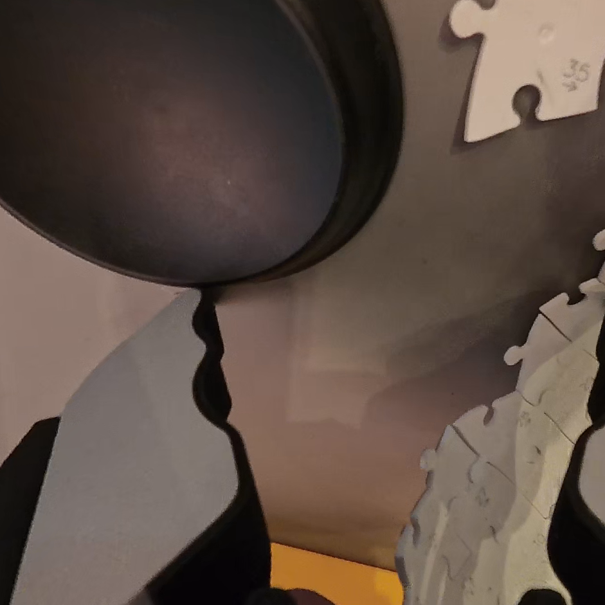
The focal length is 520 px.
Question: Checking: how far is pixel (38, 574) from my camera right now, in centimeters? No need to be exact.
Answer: around 7 centimeters

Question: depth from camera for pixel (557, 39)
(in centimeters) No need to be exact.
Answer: around 9 centimeters

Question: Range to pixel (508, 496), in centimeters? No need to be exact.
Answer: around 12 centimeters

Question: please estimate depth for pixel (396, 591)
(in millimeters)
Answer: around 270 millimeters

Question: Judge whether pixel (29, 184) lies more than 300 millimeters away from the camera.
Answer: no

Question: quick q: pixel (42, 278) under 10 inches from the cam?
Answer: yes

